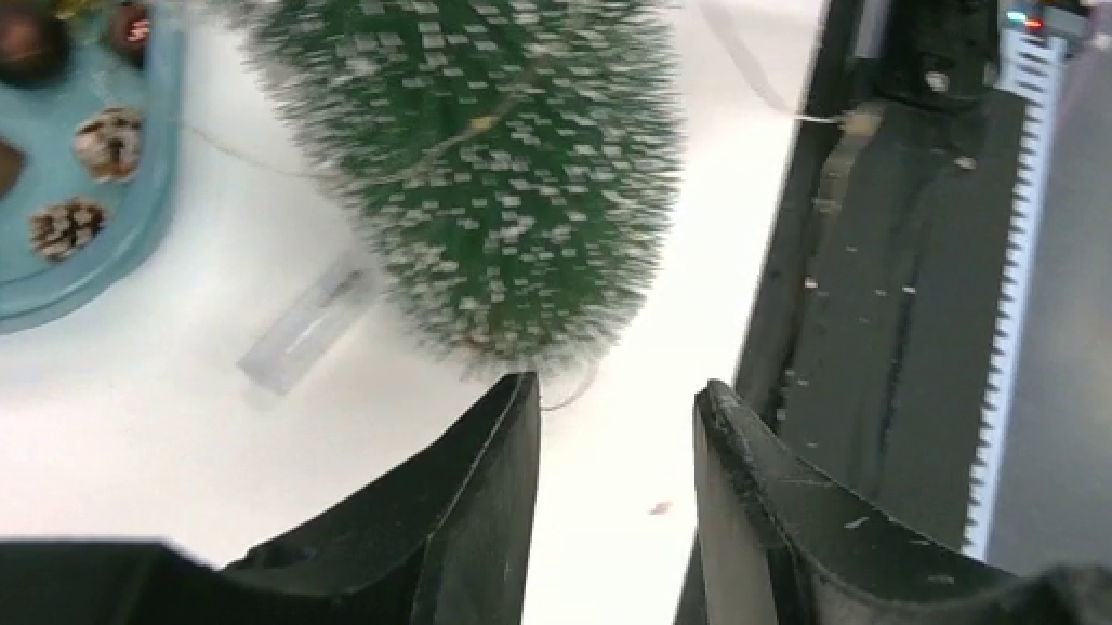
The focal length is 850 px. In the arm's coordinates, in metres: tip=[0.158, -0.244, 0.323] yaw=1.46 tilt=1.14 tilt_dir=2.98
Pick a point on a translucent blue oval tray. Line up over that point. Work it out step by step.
Translucent blue oval tray: pixel (5, 290)
Where the gripper would land: (559, 485)
Offset right in the image: about -0.243 m
Offset up in the image: about 0.077 m
Image right, in the arm's axes = (cos(yaw), sin(yaw)) = (cos(1.46), sin(1.46)) = (0.111, 0.994)
Image up, in the arm's axes = (-sin(yaw), cos(yaw)) = (-0.994, 0.111)
Move = offset right * image right + offset up * image up = -0.243 * (0.111, 0.994) + 0.077 * (-0.994, 0.111) = (-0.104, -0.233) m
Target = tip + move = (0.158, -0.244) + (-0.104, -0.233) = (0.054, -0.477) m
Distance to move = sqrt((-0.104)^2 + (-0.233)^2) = 0.255 m
Lined up already (within 0.02 m)? 0.255 >= 0.02, so no
